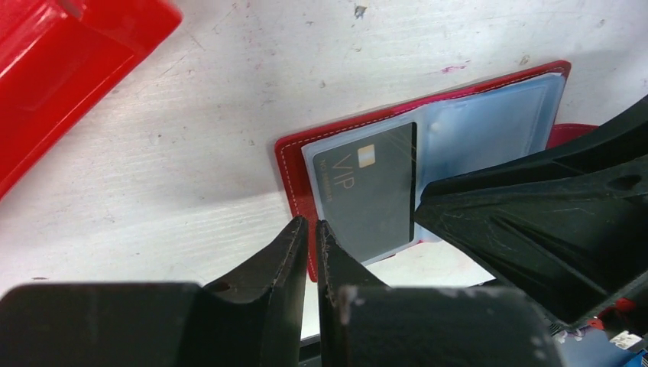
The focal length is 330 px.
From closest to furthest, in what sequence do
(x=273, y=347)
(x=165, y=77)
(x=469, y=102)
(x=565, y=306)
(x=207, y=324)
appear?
(x=207, y=324)
(x=273, y=347)
(x=165, y=77)
(x=565, y=306)
(x=469, y=102)

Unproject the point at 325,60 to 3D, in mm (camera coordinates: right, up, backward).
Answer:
(2, 52, -135)

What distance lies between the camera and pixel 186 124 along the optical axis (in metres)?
0.133

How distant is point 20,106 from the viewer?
0.256 ft

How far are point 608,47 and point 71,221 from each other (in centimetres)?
28.0

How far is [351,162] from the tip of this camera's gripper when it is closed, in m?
0.037

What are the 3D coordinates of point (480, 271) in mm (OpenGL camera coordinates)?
(133, -70, -276)

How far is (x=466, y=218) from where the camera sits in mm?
154

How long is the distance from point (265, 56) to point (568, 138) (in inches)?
7.28

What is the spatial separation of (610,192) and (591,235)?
2.3 cm

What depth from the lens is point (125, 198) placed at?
0.144 m

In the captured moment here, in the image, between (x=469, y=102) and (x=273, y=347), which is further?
(x=469, y=102)

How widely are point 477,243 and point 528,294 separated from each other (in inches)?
1.18

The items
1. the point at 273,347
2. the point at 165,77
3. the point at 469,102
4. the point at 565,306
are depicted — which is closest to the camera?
the point at 273,347

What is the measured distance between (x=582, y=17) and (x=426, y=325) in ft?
0.654

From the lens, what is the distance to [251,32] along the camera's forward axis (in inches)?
4.76

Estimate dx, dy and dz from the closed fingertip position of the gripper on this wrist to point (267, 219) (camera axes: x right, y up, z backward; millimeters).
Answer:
(-24, 0, -25)

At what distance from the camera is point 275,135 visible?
14.8 centimetres

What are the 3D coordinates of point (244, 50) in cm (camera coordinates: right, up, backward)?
(-2.9, 5.1, -12.4)

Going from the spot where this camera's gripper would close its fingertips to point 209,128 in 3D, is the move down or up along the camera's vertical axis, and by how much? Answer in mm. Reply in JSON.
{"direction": "up", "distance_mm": 42}

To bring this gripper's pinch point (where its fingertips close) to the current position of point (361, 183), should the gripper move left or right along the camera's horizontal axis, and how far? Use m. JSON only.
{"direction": "right", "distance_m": 0.025}

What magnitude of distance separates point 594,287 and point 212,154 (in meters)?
0.166

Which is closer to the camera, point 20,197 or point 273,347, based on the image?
point 273,347

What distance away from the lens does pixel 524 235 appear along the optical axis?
142mm

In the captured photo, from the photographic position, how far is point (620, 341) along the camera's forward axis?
13.1 cm

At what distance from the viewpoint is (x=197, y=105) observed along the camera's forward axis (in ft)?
0.428

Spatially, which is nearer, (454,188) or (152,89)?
(152,89)
